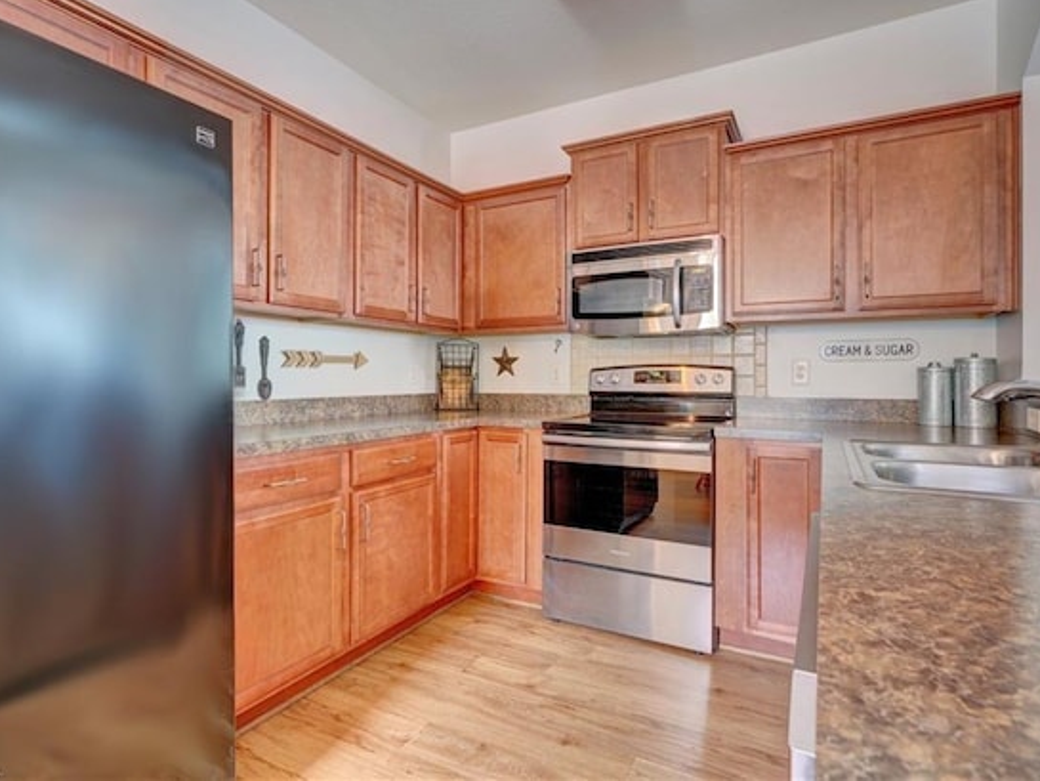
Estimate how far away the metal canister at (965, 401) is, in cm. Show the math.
Opposite edges: (975, 353), (975, 430)
True size ~ 30.6 cm
Apparent size = 430 - 353 = 77 px
Focal length ~ 550 px
Depth = focal length * true size / apparent size = 550 * 30.6 / 77 = 218.6 cm
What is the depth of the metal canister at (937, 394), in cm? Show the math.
Opposite edges: (935, 361), (935, 427)
True size ~ 27.0 cm
Apparent size = 427 - 361 = 66 px
Depth = focal length * true size / apparent size = 550 * 27.0 / 66 = 225.0 cm
